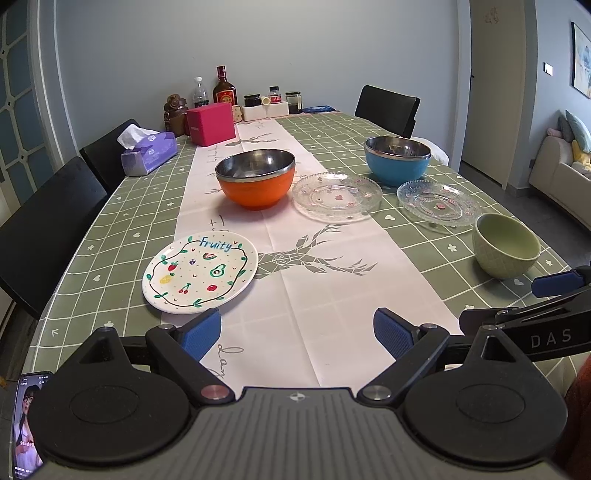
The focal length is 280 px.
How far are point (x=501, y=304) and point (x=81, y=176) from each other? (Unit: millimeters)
~818 millimetres
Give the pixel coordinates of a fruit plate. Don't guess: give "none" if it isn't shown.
(x=200, y=274)
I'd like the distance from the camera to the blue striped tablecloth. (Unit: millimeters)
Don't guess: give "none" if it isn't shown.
none
